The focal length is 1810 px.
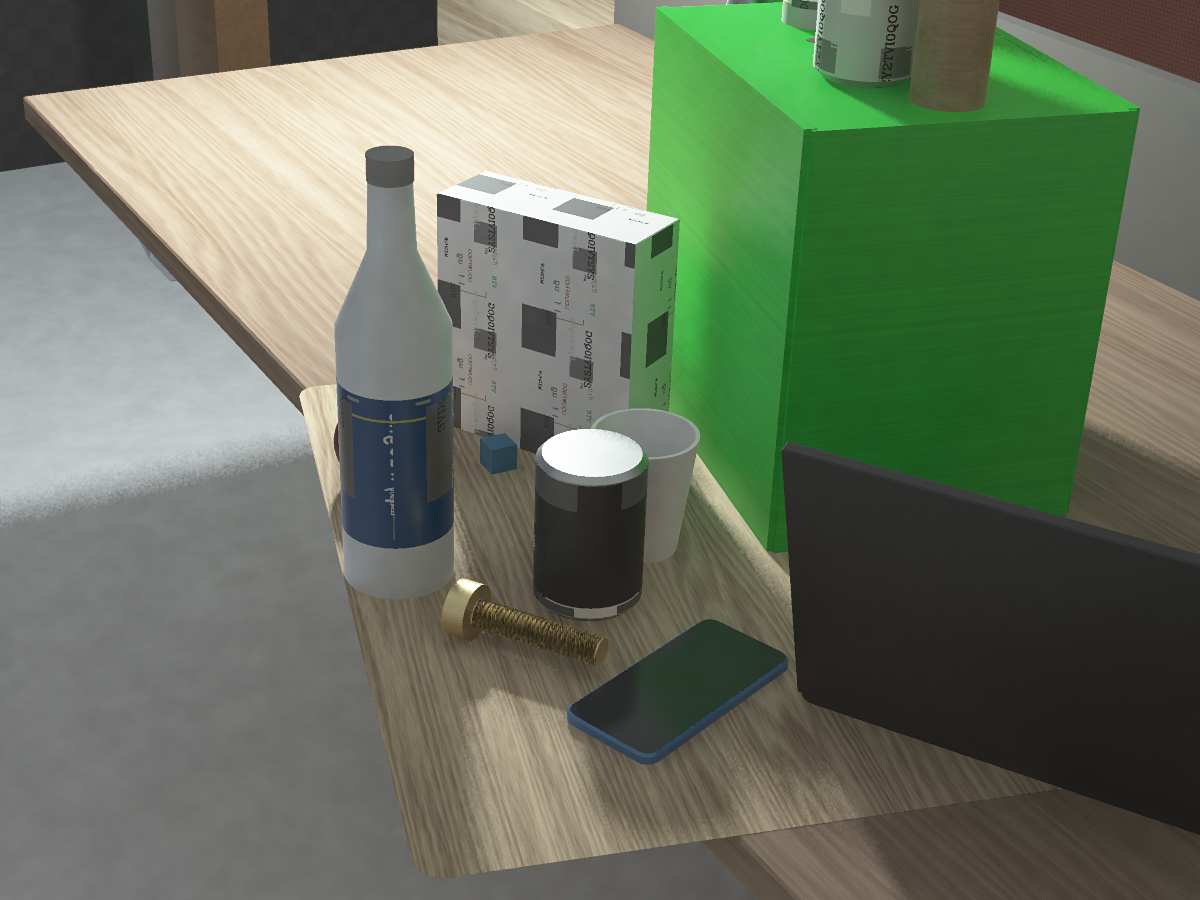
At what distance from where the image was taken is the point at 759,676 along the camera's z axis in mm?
1145

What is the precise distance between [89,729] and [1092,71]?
1.510 metres

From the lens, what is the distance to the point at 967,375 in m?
1.269

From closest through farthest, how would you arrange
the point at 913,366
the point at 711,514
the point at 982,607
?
the point at 982,607, the point at 913,366, the point at 711,514

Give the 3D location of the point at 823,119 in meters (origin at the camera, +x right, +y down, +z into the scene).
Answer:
(0.144, -0.213, 1.168)

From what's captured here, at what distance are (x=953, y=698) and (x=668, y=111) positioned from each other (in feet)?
1.809

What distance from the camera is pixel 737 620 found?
47.84 inches

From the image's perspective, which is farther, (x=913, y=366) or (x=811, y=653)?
(x=913, y=366)

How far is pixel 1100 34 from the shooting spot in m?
3.959

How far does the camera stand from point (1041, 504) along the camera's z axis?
1.343 meters

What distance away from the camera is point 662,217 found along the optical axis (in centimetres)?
133.3

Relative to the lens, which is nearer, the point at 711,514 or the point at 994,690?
the point at 994,690

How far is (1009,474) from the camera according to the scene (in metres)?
1.321

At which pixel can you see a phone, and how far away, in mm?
(677,691), 1128 mm

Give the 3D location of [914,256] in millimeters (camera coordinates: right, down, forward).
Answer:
(210, -129, 1211)

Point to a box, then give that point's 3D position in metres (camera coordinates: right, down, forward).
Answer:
[553, 307], at (-0.034, -0.106, 1.345)

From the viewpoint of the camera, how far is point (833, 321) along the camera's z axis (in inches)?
47.89

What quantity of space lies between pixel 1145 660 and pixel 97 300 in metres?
2.996

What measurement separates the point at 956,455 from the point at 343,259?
700 millimetres
